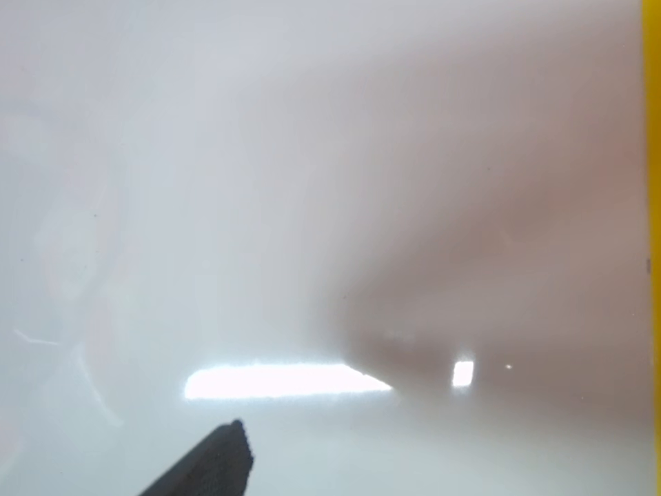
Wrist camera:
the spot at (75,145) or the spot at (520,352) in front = spot at (520,352)
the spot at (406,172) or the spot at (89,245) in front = spot at (406,172)
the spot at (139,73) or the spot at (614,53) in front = spot at (614,53)
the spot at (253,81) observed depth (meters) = 0.124
